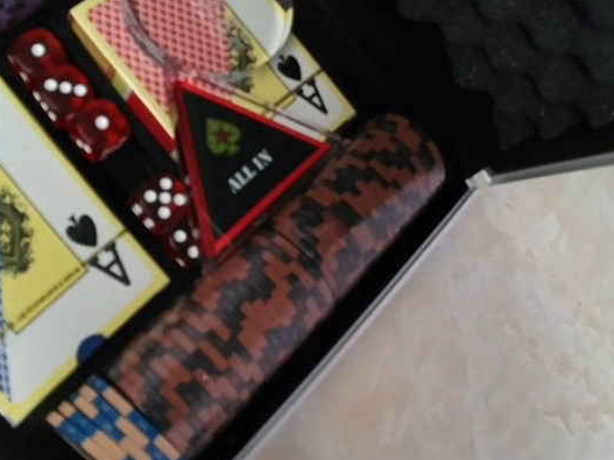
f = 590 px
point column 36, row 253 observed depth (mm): 166
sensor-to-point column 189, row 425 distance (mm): 162
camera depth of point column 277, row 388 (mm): 192
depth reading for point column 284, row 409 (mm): 187
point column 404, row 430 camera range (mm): 244
